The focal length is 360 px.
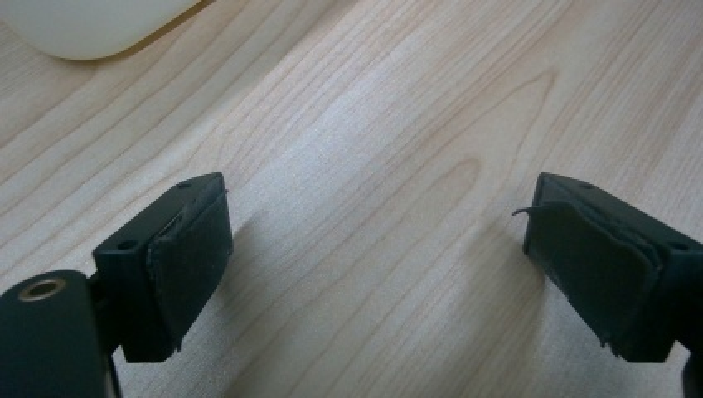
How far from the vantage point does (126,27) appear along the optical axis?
0.127 m

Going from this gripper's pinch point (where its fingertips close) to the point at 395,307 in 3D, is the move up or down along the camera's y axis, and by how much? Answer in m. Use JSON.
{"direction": "down", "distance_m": 0.026}

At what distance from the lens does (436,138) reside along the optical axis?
0.378ft

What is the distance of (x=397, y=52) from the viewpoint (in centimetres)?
13.0

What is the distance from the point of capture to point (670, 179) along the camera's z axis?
10.9 cm

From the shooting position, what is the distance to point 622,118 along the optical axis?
118mm

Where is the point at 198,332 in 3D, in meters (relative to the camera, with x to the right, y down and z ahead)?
(-0.039, 0.034, 0.092)

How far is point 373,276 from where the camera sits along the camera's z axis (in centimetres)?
9.7

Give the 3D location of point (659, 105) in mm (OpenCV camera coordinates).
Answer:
(104, -32, 121)

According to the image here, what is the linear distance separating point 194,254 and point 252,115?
0.199 feet

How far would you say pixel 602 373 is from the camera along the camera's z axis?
3.44 inches

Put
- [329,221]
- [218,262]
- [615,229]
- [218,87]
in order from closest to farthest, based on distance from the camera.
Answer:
[615,229]
[218,262]
[329,221]
[218,87]

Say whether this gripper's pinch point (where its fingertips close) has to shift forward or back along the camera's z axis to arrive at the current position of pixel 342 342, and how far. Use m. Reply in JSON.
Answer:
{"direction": "back", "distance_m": 0.021}

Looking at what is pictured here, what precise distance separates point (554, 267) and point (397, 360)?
4.3 cm

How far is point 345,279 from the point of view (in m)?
0.097

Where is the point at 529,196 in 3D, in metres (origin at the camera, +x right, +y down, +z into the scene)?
(0.053, -0.001, 0.107)

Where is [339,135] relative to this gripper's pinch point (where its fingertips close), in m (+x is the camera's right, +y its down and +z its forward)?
(-0.014, -0.023, 0.004)

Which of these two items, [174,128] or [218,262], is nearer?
[218,262]

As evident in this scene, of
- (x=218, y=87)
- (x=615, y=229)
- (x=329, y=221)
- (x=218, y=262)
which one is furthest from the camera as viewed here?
(x=218, y=87)

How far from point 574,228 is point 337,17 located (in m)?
0.113

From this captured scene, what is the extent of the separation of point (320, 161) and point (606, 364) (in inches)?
3.64

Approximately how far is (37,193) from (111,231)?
0.093 ft

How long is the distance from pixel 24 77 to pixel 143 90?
0.142ft

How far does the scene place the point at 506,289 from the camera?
0.096 metres

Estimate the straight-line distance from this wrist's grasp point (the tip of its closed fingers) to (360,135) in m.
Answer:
0.024

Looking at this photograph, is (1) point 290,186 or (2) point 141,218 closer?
(2) point 141,218

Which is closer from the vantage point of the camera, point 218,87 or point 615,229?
point 615,229
